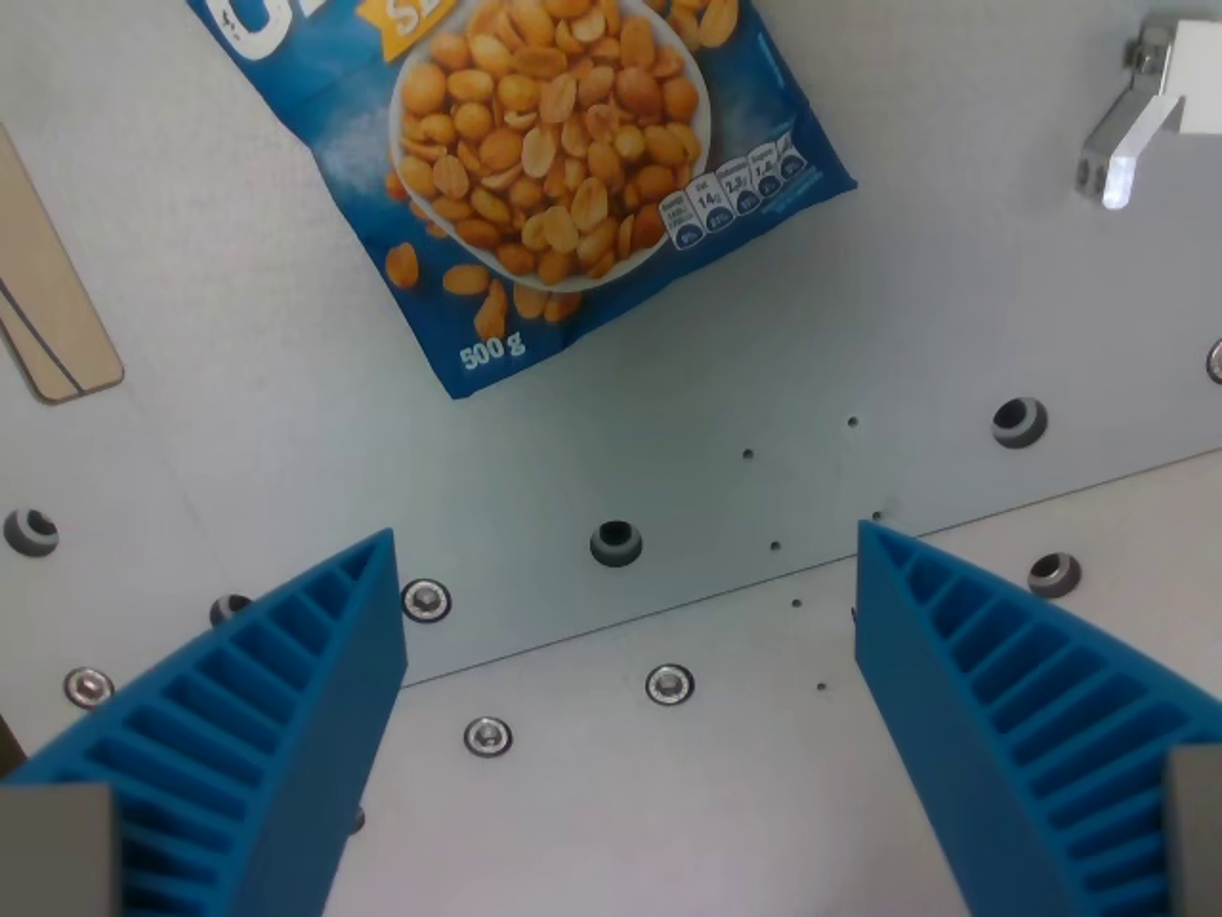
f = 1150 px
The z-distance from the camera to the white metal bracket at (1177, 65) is 13 inches.
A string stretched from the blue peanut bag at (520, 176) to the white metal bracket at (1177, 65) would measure 7 inches.
